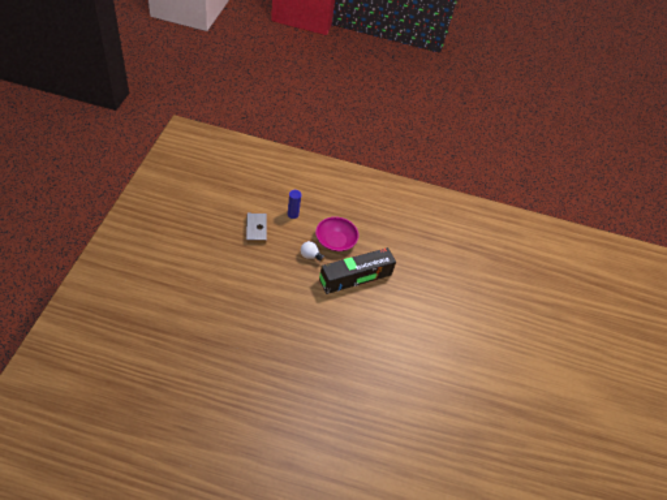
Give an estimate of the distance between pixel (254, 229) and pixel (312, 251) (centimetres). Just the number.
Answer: 11.9
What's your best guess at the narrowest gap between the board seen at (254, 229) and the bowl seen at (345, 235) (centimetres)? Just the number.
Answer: 9.1
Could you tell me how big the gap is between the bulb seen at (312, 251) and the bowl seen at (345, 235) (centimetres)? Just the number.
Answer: 1.1
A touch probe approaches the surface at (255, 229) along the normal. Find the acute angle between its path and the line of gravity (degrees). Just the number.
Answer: 5
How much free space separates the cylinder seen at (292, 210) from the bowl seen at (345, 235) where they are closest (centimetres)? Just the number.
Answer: 4.8
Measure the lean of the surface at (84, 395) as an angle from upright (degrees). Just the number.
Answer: 90
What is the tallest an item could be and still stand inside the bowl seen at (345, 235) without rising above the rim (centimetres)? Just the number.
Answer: 1.8
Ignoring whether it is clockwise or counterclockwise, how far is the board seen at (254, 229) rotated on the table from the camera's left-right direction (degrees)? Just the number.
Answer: 86
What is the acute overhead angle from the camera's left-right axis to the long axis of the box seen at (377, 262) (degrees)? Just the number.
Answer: 23
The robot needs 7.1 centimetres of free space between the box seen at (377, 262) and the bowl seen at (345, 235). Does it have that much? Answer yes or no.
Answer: No
